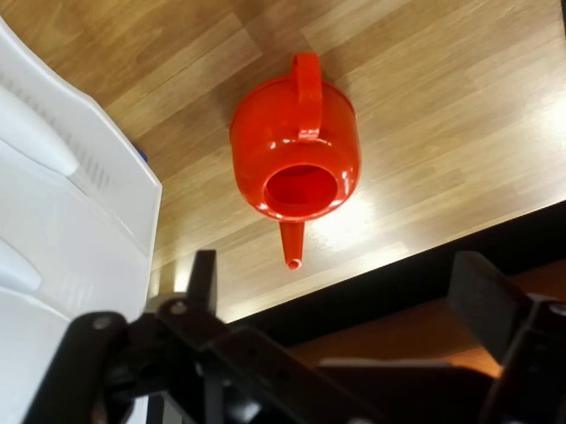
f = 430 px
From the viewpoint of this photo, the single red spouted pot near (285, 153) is 33 centimetres away.
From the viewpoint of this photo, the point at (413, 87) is 39 centimetres away.
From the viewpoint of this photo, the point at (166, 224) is 51 centimetres away.
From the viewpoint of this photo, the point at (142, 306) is 30 centimetres away.
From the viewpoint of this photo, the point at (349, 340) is 219 centimetres away.
